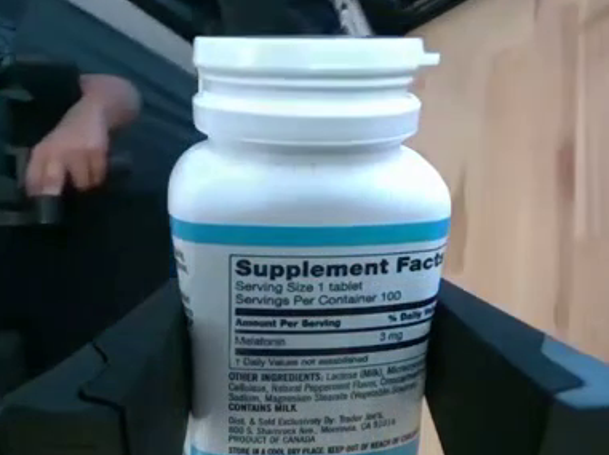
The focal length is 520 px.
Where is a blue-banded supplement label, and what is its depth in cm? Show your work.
Position in the image: (307, 297)
Edge pixels: (193, 352), (423, 353)
Apparent size = √((423 - 193)² + (353 - 352)²) = 230 px
Physical size ≈ 3.9 cm
Depth = focal length × physical size / apparent size = 520 × 3.9 / 230 = 8.8 cm
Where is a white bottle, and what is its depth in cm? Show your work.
Position in the image: (312, 206)
Edge pixels: (178, 262), (441, 262)
Apparent size = 441 - 178 = 263 px
Physical size ≈ 4.4 cm
Depth = focal length × physical size / apparent size = 520 × 4.4 / 263 = 8.7 cm
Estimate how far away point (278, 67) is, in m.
0.079
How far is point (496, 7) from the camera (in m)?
0.568
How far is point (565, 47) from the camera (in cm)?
47.1
